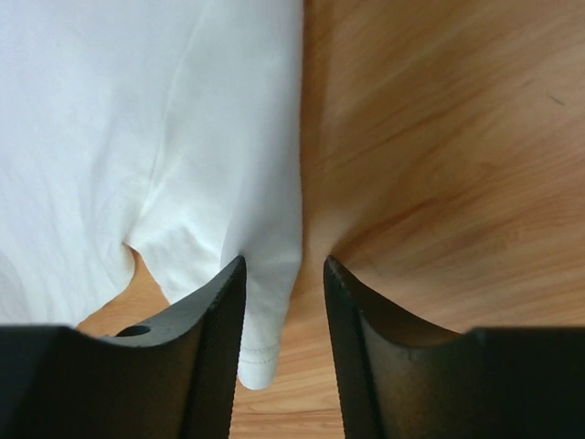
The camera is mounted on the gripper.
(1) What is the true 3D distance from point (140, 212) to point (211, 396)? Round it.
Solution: ~5 inches
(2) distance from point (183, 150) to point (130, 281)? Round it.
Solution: ~5 inches
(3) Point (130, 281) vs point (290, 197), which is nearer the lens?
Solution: point (290, 197)
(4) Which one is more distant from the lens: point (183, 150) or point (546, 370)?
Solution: point (183, 150)
